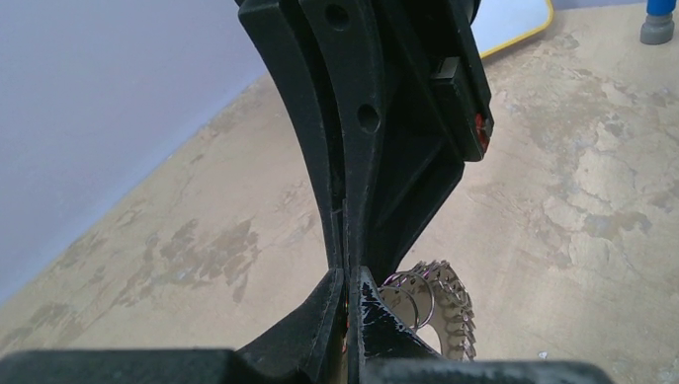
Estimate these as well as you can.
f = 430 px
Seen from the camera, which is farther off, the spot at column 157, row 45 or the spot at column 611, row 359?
the spot at column 157, row 45
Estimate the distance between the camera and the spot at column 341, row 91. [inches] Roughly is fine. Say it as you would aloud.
six inches
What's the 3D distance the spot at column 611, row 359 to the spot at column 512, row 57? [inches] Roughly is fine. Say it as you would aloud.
sixteen inches
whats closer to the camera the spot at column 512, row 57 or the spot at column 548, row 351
the spot at column 548, row 351
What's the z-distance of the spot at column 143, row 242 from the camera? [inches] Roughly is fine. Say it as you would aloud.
twenty-one inches
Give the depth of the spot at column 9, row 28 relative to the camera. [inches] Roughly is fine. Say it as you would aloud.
twenty-two inches
